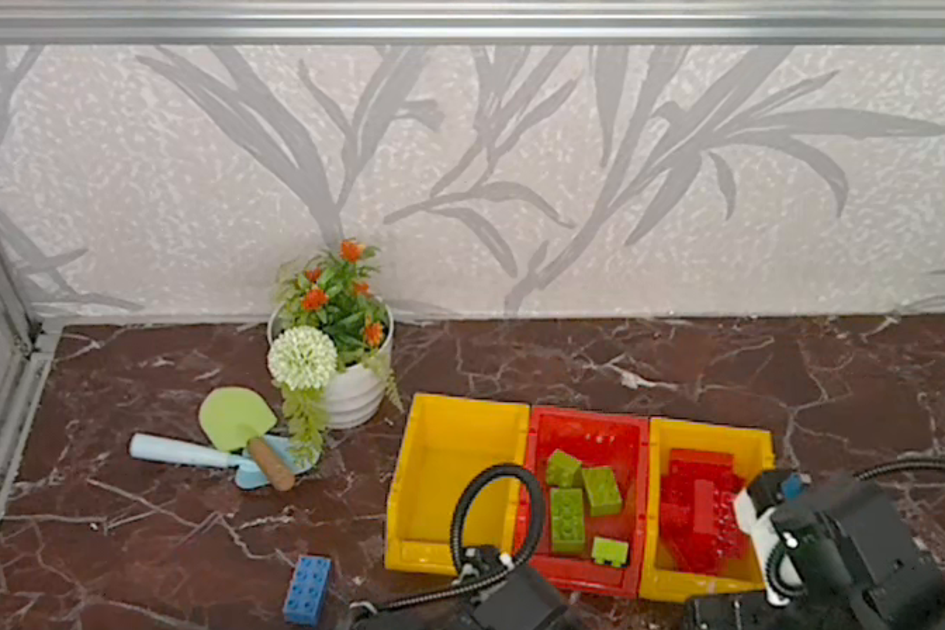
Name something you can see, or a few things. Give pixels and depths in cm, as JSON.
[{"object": "green toy shovel", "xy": [234, 421], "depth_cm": 113.5}, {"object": "potted plant orange flowers", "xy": [331, 346], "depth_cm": 100.8}]
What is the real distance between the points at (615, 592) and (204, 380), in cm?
52.6
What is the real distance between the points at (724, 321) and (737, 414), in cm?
13.7
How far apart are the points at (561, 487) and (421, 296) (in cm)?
31.9
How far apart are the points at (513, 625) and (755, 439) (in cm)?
45.6
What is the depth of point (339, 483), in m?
1.086
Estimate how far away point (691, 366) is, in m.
1.198
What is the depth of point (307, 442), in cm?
101.2
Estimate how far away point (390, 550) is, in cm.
98.7
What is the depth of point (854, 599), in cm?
59.7
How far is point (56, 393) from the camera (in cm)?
117.5
